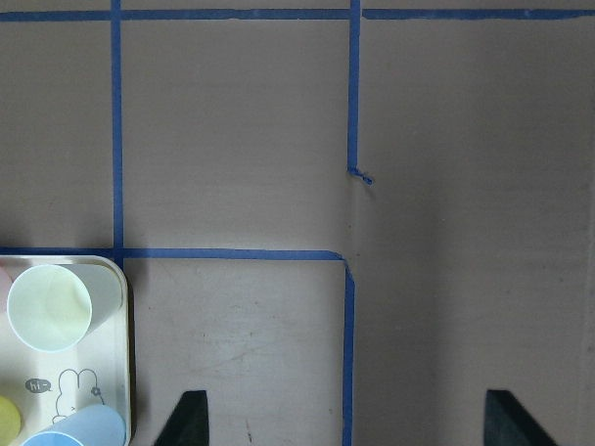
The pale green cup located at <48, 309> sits 0.393 meters from the gripper's fingertips.
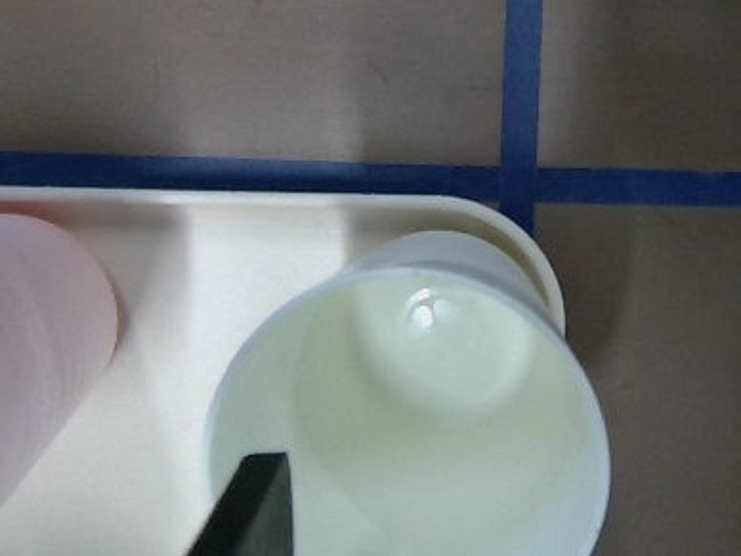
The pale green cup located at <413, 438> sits 0.098 meters from the gripper's fingertips.
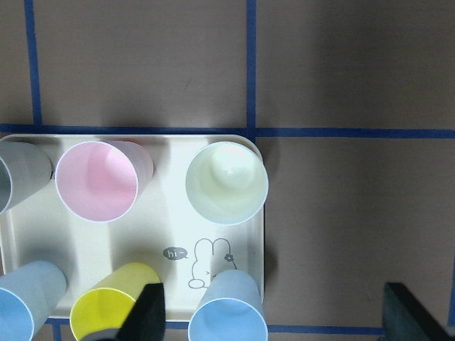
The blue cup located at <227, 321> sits 0.285 meters from the gripper's fingertips.
